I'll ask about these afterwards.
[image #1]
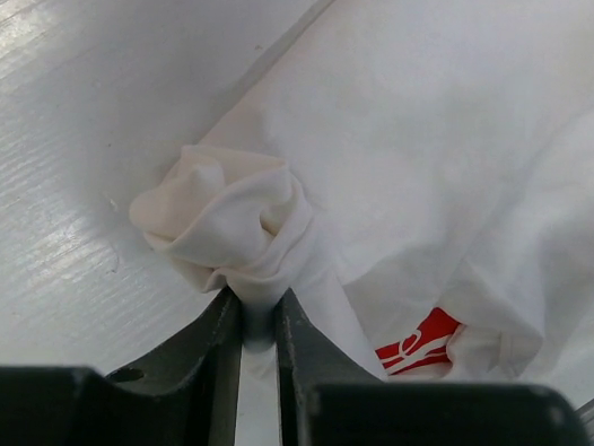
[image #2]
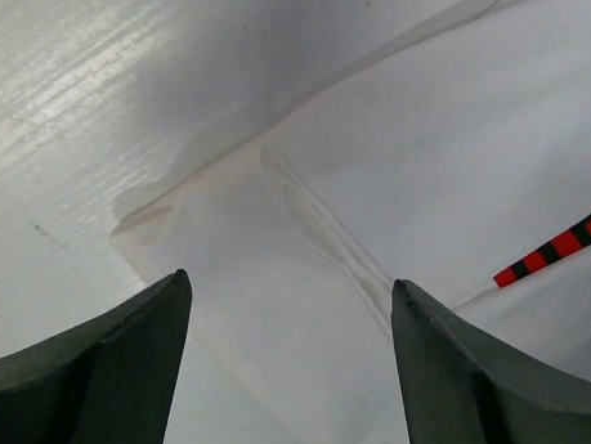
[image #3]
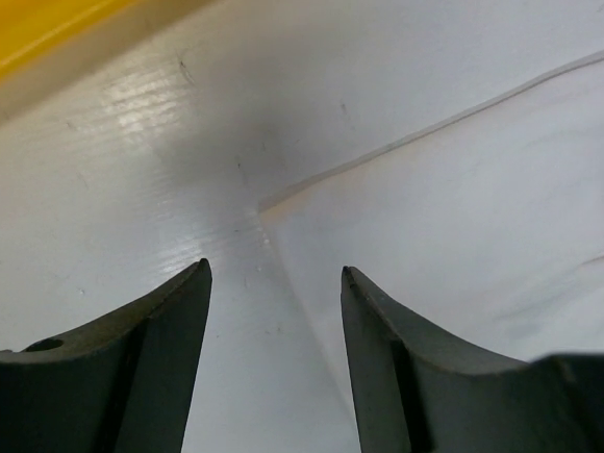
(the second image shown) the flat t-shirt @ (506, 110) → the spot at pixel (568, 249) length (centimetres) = 8.7
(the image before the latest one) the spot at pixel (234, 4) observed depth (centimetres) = 19.1
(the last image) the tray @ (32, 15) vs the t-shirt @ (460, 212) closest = tray
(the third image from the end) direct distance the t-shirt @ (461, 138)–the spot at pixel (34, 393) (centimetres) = 18.0
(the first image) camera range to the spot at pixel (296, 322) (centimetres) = 10.6
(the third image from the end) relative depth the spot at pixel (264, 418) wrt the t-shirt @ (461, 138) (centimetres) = 3.8
